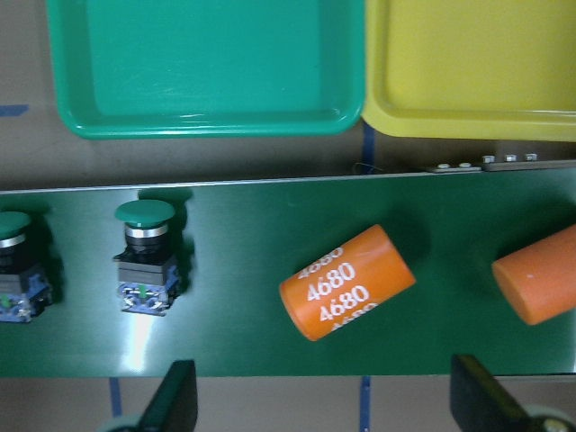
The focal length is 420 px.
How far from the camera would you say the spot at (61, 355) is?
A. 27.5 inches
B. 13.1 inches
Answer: B. 13.1 inches
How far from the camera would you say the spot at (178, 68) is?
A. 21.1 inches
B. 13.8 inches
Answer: B. 13.8 inches
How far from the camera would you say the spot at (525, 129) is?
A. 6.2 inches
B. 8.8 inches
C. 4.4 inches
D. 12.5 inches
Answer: D. 12.5 inches
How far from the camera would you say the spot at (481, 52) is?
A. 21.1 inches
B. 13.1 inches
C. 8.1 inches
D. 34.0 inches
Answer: B. 13.1 inches
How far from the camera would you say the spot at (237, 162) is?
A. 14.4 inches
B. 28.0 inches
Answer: A. 14.4 inches
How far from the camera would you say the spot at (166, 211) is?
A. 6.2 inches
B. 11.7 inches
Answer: B. 11.7 inches
